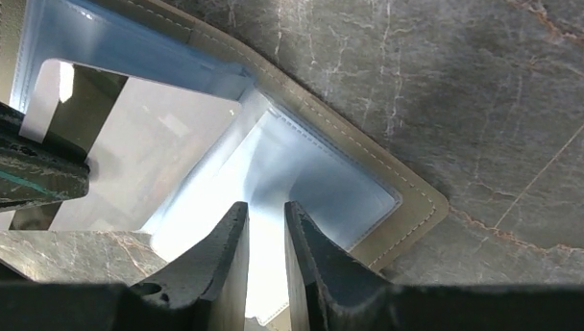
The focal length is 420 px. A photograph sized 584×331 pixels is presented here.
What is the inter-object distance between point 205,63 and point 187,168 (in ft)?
0.130

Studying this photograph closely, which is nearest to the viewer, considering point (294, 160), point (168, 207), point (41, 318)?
point (41, 318)

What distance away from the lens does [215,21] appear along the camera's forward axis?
13.4cm

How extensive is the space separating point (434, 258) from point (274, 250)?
0.199 ft

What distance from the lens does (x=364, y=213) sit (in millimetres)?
145

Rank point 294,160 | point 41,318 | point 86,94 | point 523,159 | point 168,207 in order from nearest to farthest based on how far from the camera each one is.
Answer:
1. point 41,318
2. point 86,94
3. point 523,159
4. point 294,160
5. point 168,207

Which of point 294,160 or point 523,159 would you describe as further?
point 294,160

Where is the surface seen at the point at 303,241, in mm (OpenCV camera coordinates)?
(3, 19, 103)

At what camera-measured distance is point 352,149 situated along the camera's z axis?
138mm

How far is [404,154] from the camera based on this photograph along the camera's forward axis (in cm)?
13.3

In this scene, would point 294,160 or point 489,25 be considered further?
point 294,160

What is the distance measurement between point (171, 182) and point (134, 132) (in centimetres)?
3.4

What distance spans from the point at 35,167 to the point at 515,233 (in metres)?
0.142

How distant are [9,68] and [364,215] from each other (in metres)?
0.130

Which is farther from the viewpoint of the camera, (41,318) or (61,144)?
(61,144)

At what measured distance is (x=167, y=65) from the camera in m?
0.121

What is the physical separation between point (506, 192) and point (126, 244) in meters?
0.178

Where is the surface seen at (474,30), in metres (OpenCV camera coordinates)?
(0.047, -0.035, 0.110)

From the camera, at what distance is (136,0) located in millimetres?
119

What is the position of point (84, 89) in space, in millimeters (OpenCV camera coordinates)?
(-51, -19, 99)

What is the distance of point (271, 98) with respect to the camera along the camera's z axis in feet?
0.454

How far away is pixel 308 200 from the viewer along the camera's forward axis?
150mm

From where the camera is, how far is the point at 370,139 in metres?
0.135
